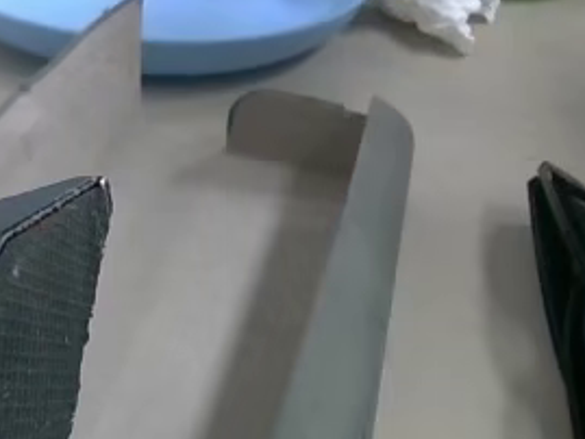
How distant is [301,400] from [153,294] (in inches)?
2.60

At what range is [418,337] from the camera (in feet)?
0.66

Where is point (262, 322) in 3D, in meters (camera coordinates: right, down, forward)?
(-0.007, 0.024, 0.202)

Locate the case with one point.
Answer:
(285, 366)

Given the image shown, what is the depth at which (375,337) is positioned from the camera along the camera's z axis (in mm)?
172

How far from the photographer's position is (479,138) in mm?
283

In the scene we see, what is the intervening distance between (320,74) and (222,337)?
0.453 feet

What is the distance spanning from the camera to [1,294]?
0.07 meters

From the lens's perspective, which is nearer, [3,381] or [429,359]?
[3,381]

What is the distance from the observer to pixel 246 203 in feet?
0.78

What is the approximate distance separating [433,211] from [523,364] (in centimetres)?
5.7

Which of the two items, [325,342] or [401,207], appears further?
[401,207]

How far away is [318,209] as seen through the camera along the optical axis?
0.776 ft

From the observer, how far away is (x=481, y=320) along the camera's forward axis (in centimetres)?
20.9

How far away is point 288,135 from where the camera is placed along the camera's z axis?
24.5 cm

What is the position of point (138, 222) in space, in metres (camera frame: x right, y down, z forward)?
(-0.040, 0.001, 0.224)

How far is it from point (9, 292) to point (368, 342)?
4.04 inches
